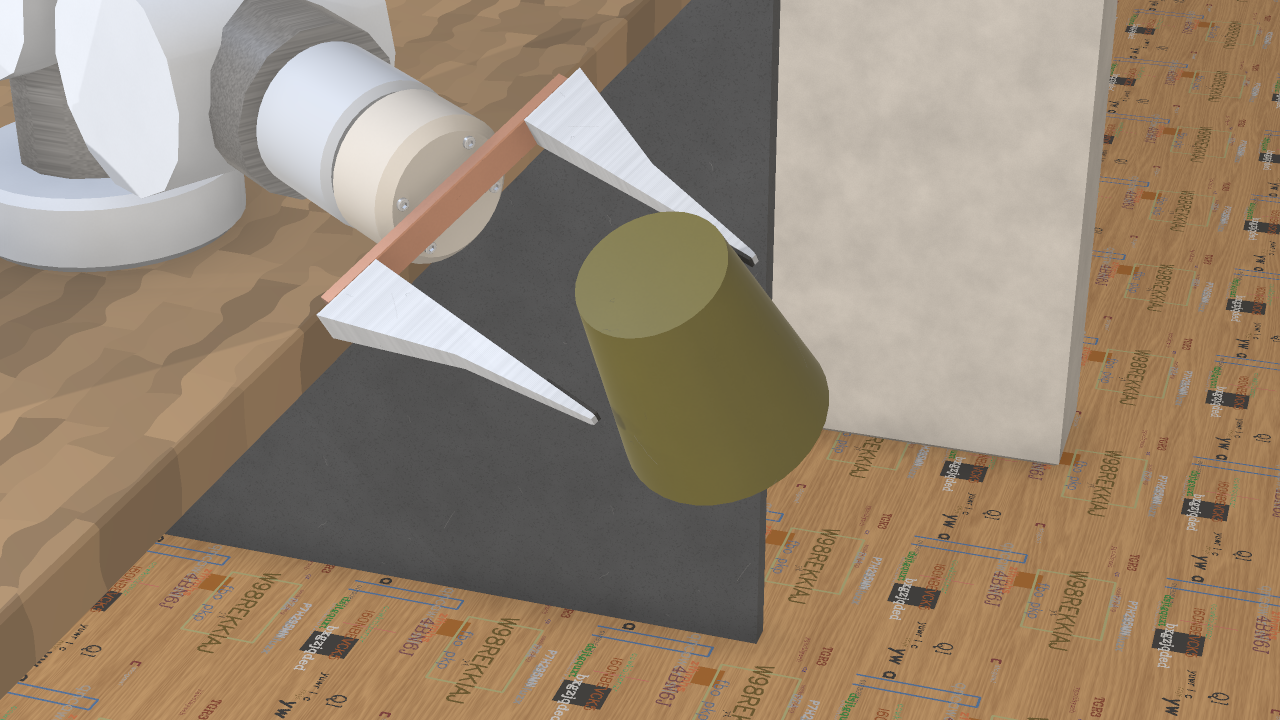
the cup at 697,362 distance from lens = 69.3 cm
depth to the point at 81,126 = 91.8 cm
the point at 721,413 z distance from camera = 70.8 cm
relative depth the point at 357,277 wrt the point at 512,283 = -93.5 cm
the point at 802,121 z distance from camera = 198.7 cm
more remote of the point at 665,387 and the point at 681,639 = the point at 681,639
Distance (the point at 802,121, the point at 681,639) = 49.0 cm
